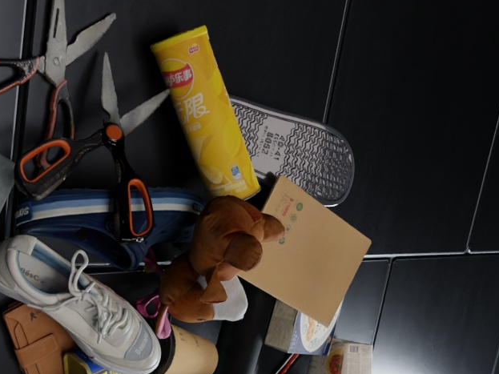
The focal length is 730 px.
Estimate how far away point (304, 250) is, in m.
1.02
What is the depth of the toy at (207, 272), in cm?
90.7
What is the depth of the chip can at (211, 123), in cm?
90.8
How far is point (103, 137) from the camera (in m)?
0.81
